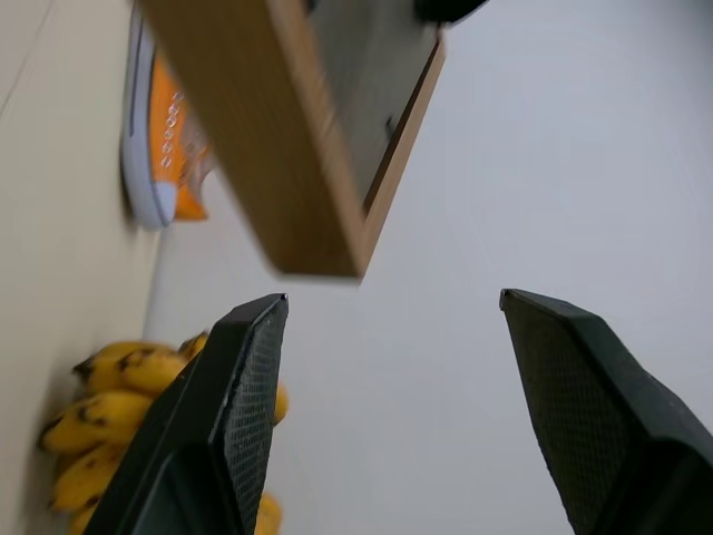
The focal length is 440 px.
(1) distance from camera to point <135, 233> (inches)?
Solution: 21.0 in or so.
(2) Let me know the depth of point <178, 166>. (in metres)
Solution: About 0.503 m from the camera.
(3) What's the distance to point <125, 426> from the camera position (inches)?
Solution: Roughly 12.0 in from the viewpoint.
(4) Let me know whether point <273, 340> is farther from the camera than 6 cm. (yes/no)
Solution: yes
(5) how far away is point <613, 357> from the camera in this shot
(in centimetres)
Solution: Roughly 6.8 cm.
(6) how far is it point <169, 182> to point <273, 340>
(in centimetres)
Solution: approx 45.3 cm
